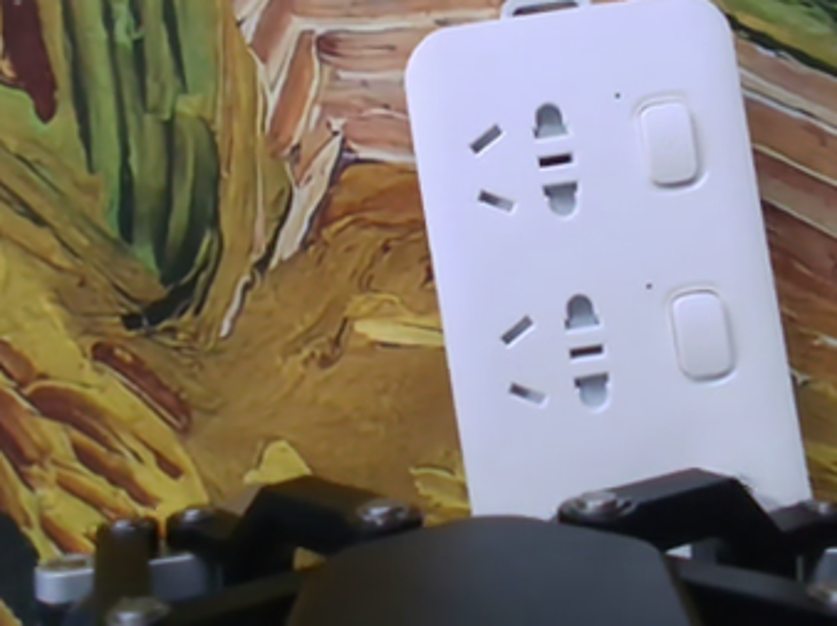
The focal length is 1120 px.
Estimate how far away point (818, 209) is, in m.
0.271
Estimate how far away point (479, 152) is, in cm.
23.6
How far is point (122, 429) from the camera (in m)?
0.260
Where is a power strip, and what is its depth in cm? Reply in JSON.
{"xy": [578, 102], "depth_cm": 23.8}
